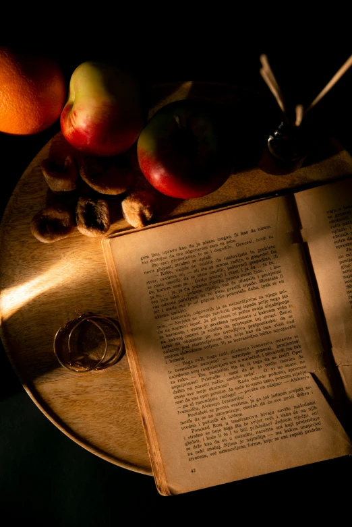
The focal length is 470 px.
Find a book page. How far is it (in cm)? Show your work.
Position in the image: (224, 347)
Edge pixels: (197, 218), (250, 474)
Size in pixels = sqrt((250 - 197)**2 + (474 - 218)**2) = 261 px
True size ~ 20.4 cm
Distance from the camera = focal length * true size / size in pixels = 470 * 20.4 / 261 = 36.7 cm
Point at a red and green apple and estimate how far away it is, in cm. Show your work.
Position in the image: (185, 149)
Edge pixels: (178, 197), (193, 100)
Size in pixels = sqrt((193 - 178)**2 + (197 - 100)**2) = 98 px
True size ~ 6.9 cm
Distance from the camera = focal length * true size / size in pixels = 470 * 6.9 / 98 = 33.1 cm
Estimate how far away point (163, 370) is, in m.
0.368
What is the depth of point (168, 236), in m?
0.366
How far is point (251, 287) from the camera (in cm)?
36.9
